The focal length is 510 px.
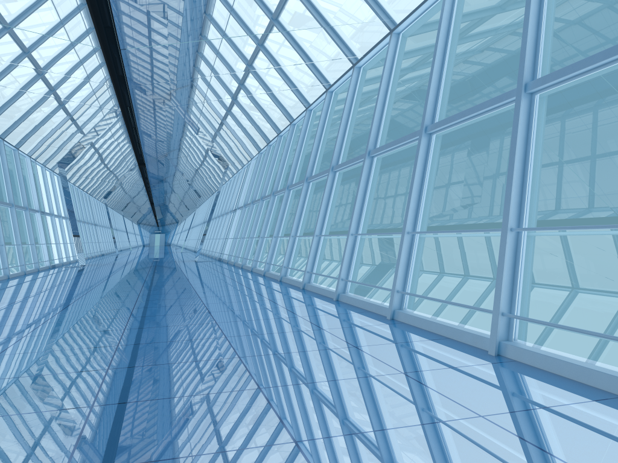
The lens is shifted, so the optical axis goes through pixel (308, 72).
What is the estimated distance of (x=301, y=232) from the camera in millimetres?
24047

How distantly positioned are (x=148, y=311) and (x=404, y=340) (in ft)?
13.2

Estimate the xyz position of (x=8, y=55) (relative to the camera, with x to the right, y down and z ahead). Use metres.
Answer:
(-4.91, -0.27, 8.34)

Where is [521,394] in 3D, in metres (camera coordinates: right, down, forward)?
(1.26, 1.91, 3.03)

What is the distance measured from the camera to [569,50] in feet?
165

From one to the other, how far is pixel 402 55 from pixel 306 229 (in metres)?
20.7

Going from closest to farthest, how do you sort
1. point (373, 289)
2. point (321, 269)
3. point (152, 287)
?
point (152, 287)
point (321, 269)
point (373, 289)

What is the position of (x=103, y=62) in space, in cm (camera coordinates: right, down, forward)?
(-317, -15, 787)

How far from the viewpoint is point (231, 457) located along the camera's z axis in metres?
2.28

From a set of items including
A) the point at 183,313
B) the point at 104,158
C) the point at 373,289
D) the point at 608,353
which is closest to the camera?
the point at 183,313

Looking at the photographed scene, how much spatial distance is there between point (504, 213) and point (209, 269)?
1384 cm

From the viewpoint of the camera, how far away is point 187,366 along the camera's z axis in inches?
155

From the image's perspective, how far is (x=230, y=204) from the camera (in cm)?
2364

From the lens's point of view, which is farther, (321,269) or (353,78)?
(321,269)

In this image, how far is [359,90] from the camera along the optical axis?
35.7 metres

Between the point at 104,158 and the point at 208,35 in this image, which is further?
the point at 104,158

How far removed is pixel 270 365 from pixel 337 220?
2290 cm

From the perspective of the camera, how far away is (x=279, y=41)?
28.0 ft

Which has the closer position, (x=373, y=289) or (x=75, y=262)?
(x=75, y=262)

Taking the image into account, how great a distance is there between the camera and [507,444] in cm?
233

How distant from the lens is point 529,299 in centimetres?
3943

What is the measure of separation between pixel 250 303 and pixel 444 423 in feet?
18.1

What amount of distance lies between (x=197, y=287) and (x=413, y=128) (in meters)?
28.6
